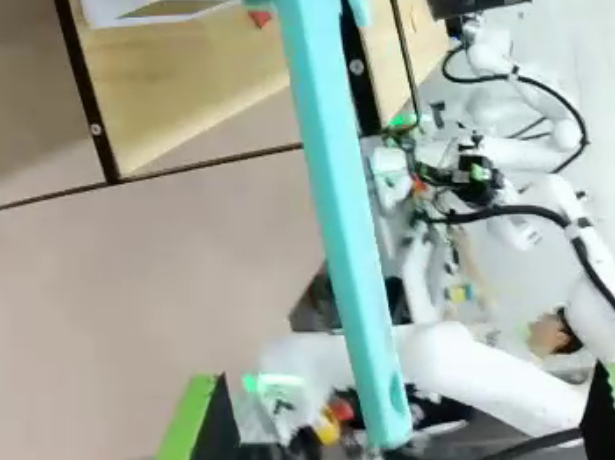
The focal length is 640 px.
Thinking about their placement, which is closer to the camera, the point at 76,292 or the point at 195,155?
the point at 76,292

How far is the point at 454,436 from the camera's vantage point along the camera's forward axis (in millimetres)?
3784

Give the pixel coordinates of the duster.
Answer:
[320, 125]

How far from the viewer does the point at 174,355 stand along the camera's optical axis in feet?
2.348

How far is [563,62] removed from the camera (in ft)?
10.846

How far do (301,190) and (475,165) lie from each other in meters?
0.311

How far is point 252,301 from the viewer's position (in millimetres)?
909

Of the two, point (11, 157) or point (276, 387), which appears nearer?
point (11, 157)

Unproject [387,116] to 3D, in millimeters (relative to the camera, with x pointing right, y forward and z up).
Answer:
(44, 343, 62)

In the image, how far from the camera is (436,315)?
2469mm

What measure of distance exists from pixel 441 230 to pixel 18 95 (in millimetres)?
2429

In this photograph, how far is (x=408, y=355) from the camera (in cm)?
102.5

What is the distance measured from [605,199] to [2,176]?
3.657 m

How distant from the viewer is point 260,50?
25.18 inches

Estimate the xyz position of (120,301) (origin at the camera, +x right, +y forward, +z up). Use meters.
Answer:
(-0.193, 0.635, -0.074)

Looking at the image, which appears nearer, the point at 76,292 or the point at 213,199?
the point at 76,292

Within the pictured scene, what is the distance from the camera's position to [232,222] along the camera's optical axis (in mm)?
884

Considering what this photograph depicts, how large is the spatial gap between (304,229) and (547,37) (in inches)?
108.49
